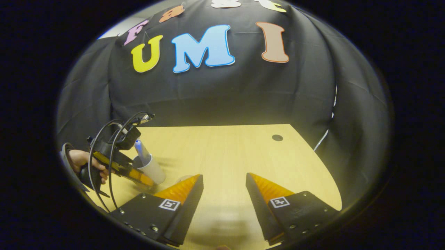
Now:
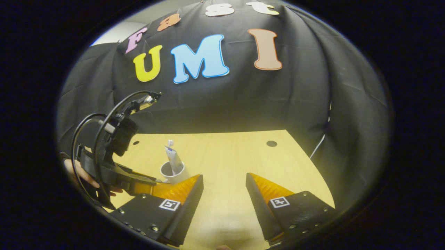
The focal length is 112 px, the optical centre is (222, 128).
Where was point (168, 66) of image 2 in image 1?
[168, 55]
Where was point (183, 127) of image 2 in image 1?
[182, 120]
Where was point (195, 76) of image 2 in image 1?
[197, 65]
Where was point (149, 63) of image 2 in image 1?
[148, 53]
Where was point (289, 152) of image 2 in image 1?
[295, 147]
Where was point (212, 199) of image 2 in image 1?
[219, 198]
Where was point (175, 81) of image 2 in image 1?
[175, 70]
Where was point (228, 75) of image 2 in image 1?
[233, 64]
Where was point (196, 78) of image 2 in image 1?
[198, 67]
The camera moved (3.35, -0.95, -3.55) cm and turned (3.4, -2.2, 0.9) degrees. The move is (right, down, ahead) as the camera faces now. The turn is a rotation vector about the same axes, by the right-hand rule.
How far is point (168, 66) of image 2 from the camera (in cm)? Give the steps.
In image 1: (168, 55)
Lens distortion: too large to triangulate
Estimated depth ≈ 54.5 cm
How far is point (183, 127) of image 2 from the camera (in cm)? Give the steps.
In image 1: (182, 120)
Lens distortion: small
Corrected for the turn = (182, 120) rotated by (-3.4, 2.2, -0.9) degrees = (187, 127)
Parallax in x = 187 - 183 = 4 px, too small to triangulate
Estimated depth ≈ 70.0 cm
